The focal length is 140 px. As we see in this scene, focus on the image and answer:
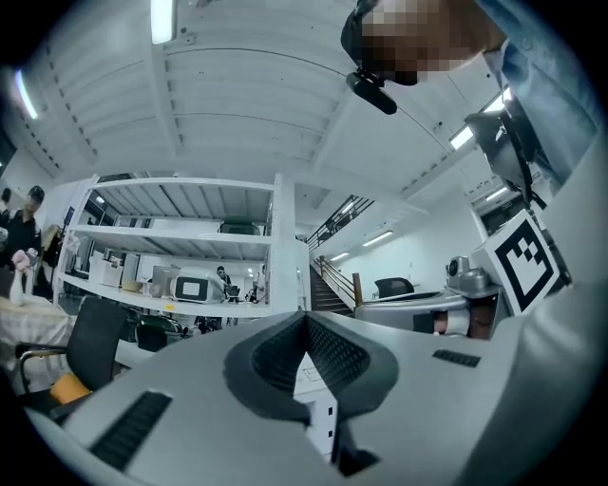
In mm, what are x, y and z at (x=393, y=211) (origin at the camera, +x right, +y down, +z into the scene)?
(2189, -772, 3095)

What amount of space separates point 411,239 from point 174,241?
452.2cm

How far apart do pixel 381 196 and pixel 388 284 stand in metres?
1.978

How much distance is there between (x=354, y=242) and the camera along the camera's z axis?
490.5 centimetres

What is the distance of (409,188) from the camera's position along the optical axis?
2308mm

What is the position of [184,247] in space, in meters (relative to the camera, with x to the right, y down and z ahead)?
(-0.932, 0.034, 0.940)

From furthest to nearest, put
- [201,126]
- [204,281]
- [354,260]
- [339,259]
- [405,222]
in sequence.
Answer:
[339,259]
[354,260]
[405,222]
[201,126]
[204,281]

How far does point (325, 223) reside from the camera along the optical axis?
585.4 centimetres

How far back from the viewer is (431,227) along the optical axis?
109.65 inches

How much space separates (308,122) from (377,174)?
4.659 feet

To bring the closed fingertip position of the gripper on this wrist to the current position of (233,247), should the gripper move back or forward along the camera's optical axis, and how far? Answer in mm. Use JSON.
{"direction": "forward", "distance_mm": 875}

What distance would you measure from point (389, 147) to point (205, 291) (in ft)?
8.557

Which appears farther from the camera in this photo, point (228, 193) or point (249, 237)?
point (228, 193)

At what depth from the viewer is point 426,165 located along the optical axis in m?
1.802

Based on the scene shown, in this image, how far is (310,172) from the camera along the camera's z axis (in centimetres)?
186.8

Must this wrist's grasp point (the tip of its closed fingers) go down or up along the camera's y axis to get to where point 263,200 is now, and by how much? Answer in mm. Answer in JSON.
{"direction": "up", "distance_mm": 411}

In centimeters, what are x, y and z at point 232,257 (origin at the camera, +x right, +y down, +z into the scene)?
(-65.8, 13.7, 124.4)

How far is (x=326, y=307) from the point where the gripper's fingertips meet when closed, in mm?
3830

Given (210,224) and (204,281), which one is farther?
(210,224)

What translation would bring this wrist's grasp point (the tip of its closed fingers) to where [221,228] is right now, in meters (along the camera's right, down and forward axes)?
(-0.609, -0.162, 0.862)

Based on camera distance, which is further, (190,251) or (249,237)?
(190,251)

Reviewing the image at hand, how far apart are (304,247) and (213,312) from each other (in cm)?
304.1

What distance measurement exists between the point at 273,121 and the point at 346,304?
4.440 meters

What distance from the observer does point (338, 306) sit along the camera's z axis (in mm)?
3719

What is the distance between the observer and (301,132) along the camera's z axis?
4.888 ft

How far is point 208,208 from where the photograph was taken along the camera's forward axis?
3.838ft

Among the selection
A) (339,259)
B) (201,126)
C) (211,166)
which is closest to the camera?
(201,126)
